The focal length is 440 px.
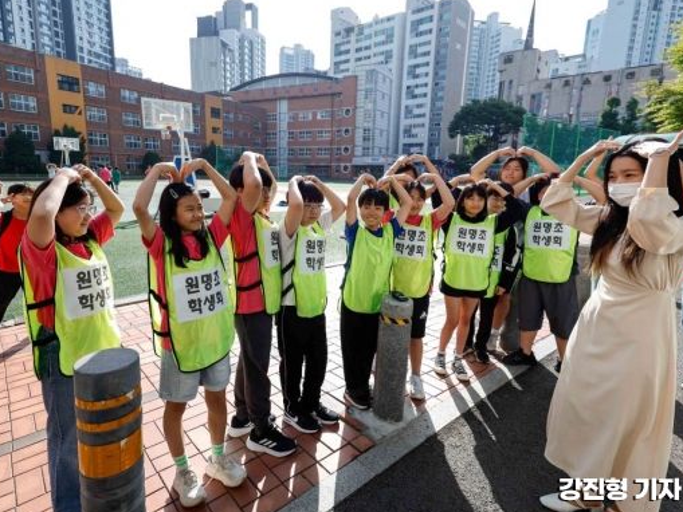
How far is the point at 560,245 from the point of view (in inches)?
181

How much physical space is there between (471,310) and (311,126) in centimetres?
6145

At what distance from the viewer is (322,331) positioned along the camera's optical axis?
3.44 metres

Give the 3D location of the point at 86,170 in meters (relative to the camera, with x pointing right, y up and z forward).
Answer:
(-1.55, 0.52, 2.52)

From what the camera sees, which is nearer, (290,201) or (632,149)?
(632,149)

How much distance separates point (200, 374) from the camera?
8.62 feet

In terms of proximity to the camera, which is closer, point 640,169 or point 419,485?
point 640,169

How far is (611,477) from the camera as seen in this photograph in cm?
272

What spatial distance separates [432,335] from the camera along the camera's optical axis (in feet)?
18.9

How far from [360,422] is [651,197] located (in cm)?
254

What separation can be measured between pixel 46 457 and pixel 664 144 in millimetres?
4255

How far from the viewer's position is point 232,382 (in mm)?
4306

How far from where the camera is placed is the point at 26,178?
32201 millimetres

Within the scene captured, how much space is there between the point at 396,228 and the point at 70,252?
261 centimetres

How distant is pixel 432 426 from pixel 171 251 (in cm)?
257

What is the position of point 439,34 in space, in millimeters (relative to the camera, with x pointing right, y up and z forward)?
(17195, 40156, 82673)

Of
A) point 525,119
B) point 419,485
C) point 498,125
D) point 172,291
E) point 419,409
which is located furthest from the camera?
point 498,125

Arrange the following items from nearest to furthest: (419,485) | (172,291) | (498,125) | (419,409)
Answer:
(172,291) < (419,485) < (419,409) < (498,125)

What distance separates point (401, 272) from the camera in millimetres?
4016

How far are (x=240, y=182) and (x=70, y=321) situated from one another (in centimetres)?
139

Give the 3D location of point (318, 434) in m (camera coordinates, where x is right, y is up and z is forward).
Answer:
(-0.20, -1.43, 3.47)

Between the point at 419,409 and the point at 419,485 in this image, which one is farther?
the point at 419,409

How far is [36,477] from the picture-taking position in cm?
272
